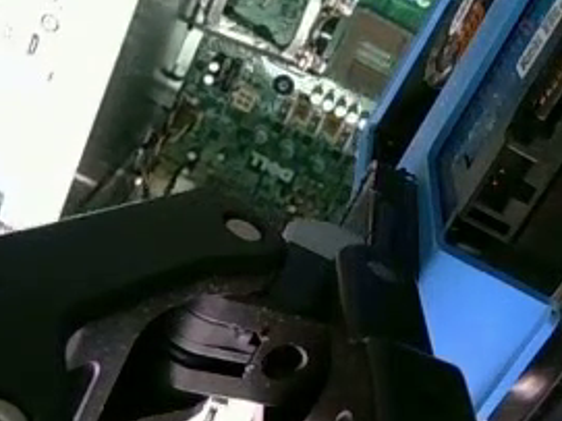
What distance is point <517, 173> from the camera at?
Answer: The depth is 13 centimetres.
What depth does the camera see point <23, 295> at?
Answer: It's about 8 centimetres away.
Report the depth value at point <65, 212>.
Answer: 37 centimetres.
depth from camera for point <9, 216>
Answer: Looks like 36 centimetres.
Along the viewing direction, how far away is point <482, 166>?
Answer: 13 centimetres or so.
